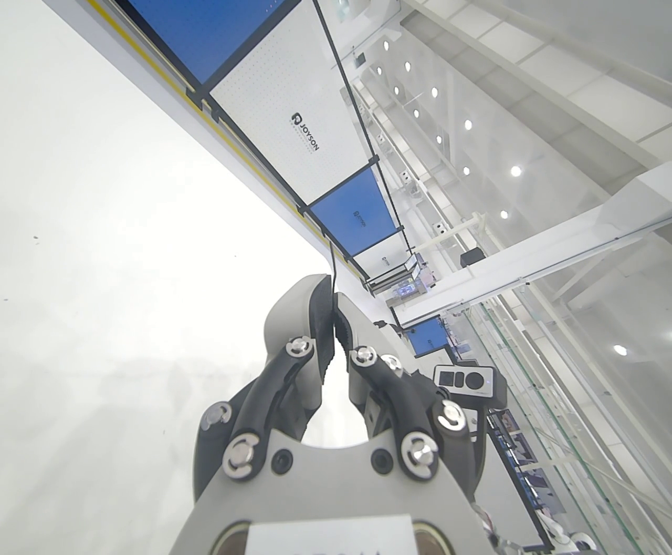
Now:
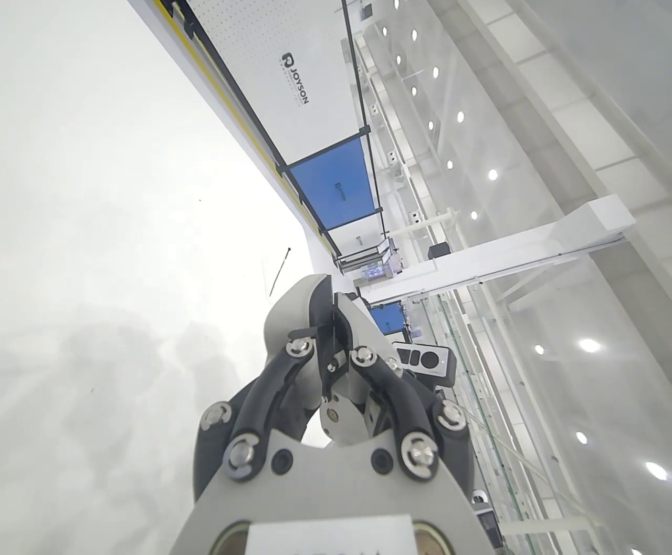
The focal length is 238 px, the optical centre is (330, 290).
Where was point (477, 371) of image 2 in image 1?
[546, 383]
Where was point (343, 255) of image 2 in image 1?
[371, 278]
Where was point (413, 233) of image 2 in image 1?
[440, 244]
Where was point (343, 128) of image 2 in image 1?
[353, 162]
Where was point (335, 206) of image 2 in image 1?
[357, 232]
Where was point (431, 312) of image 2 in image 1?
[476, 323]
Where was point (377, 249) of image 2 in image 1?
[405, 266]
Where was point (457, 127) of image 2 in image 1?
[466, 135]
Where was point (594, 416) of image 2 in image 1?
out of view
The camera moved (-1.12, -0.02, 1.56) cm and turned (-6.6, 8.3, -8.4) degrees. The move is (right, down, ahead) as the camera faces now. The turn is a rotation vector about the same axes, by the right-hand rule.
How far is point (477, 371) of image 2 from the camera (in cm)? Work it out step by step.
In image 1: (546, 383)
Lens distortion: small
With the camera's turn undone = (546, 383) rotated by (6.6, -8.3, 8.4) degrees = (472, 369)
Shift in x = 472 − 477 = -5 px, too small to triangulate
Depth by eye ≈ 488.0 cm
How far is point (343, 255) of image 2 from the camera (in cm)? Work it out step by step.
In image 1: (371, 278)
Lens distortion: small
With the camera's turn undone = (371, 278) rotated by (6.6, -8.3, 8.4) degrees = (340, 254)
Shift in x = 340 − 343 = -3 px, too small to triangulate
Depth by eye ≈ 440.3 cm
